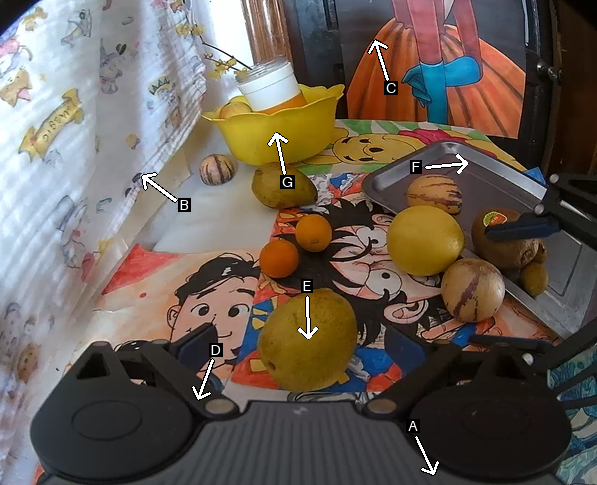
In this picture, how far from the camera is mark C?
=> 535mm.
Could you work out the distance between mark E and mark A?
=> 99mm.
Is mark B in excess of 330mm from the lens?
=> No.
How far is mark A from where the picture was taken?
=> 33mm.
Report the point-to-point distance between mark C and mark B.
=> 669mm.
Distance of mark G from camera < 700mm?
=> Yes.
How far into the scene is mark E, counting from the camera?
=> 131mm.
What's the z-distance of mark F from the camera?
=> 317mm.
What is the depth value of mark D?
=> 61mm.
